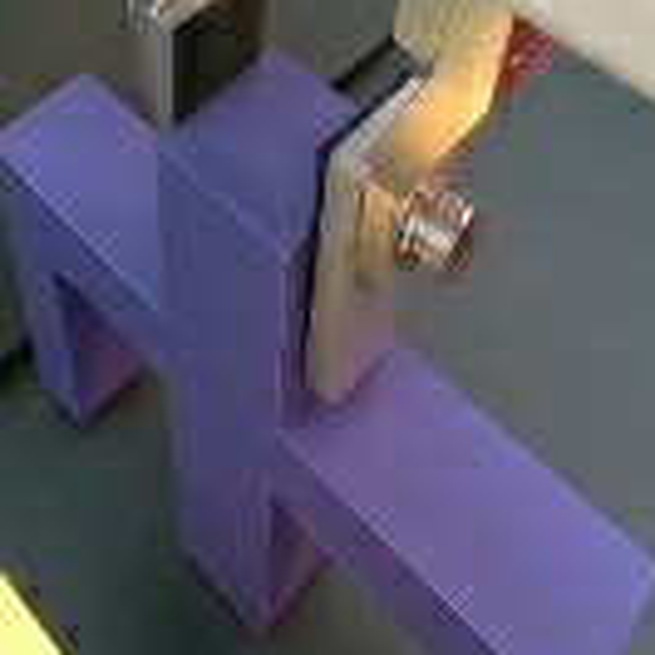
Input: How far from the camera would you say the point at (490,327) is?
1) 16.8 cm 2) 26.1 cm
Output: 2
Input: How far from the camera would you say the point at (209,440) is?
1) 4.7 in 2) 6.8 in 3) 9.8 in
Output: 2
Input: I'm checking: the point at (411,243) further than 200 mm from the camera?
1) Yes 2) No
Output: 2
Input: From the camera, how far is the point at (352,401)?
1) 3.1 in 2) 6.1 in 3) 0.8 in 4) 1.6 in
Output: 2
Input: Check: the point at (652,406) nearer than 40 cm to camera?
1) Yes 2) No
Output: 1
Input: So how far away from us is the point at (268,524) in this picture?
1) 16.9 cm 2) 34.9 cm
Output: 1
